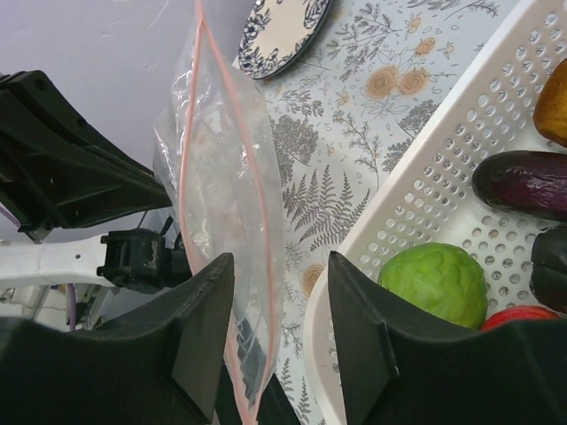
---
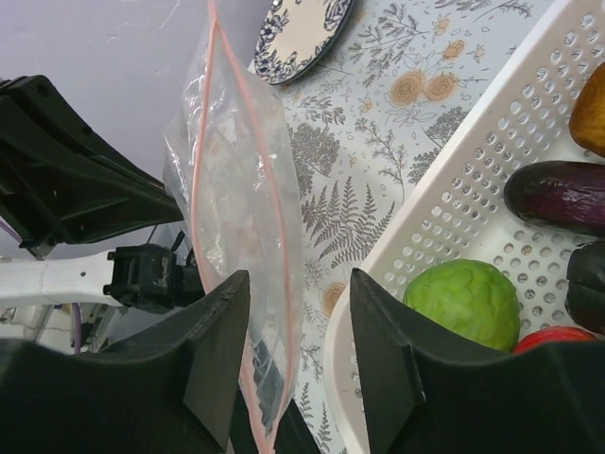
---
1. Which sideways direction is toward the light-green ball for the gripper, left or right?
right
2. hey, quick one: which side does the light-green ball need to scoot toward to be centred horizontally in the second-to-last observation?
left
